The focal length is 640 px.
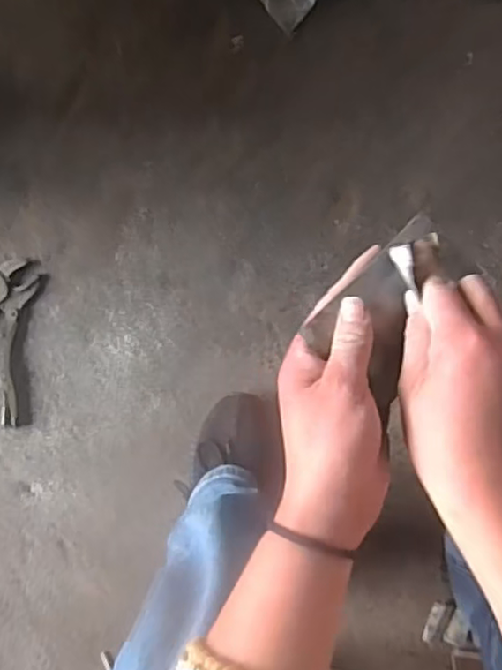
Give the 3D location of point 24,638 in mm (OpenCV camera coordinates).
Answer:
(-293, 394, 869)

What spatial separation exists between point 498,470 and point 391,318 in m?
0.106

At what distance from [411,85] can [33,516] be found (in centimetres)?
74.4

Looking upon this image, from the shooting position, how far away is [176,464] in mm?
829

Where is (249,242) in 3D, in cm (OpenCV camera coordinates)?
(-0.2, -12.0, 82.2)

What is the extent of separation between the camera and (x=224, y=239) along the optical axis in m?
0.827

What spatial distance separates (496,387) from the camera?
31.6 cm

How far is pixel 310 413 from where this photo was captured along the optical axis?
336 millimetres

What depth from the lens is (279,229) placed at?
0.816 m

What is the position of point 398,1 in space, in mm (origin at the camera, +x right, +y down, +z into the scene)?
(190, -431, 802)

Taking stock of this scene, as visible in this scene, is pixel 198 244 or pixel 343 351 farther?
pixel 198 244

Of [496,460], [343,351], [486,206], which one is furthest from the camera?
[486,206]

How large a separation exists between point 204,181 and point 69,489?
0.435m

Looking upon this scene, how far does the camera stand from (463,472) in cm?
32.2

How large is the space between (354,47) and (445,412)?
628 millimetres

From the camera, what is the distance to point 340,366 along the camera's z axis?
1.125 ft

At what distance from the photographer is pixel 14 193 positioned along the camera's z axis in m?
0.854

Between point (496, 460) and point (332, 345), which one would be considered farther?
point (332, 345)

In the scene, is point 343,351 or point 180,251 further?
point 180,251

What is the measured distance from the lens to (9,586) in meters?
0.870

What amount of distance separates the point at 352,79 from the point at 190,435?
0.499 metres

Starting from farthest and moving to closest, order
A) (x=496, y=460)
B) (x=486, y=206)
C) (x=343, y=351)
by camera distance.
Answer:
(x=486, y=206), (x=343, y=351), (x=496, y=460)

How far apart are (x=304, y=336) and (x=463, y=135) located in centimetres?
56.0
